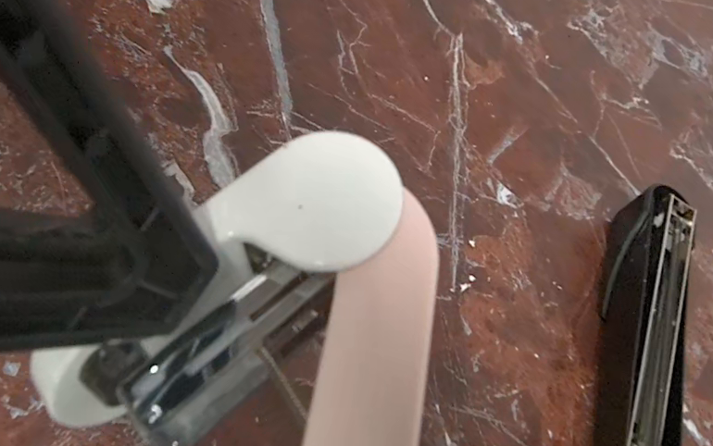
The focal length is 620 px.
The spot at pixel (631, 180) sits 32.7 centimeters from the camera.
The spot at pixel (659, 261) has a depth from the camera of 26.6 centimeters.
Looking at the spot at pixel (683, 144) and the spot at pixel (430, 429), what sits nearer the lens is the spot at pixel (430, 429).
